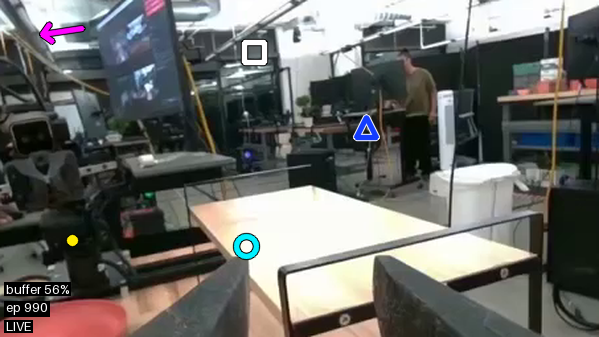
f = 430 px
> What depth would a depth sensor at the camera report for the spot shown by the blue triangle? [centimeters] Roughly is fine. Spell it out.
four hundred twenty-seven centimetres
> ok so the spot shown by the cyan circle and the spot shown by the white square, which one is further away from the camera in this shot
the spot shown by the white square
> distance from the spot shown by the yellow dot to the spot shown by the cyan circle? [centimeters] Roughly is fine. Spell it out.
thirty-nine centimetres
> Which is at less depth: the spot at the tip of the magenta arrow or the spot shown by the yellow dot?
the spot shown by the yellow dot
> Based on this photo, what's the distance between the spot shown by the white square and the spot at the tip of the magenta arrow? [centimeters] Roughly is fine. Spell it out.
two hundred thirty-four centimetres
